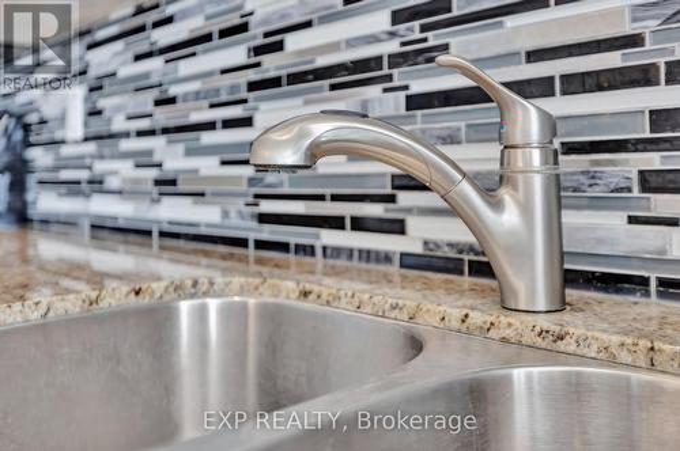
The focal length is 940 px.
How far back from the lens is the chrome faucet at x=484, y=212?
74 centimeters.
Looking at this photo, is the dark grey tile at x=479, y=94 farther from the camera than the faucet handle lever at x=510, y=106? True or false?
True.
How much distance separates the camera from the faucet base at x=518, y=235?
74 centimeters.
the camera and pixel x=439, y=165 less than 30 centimeters apart? True or false?
False.
From where this photo was taken, how far away is pixel x=279, y=105?
114 centimeters.
Tell me how far it is between the chrome faucet at x=484, y=212 and the faucet base at x=518, y=235.
3 centimeters.
How far into the scene is pixel x=635, y=71, counting from the camera?
80 centimeters.
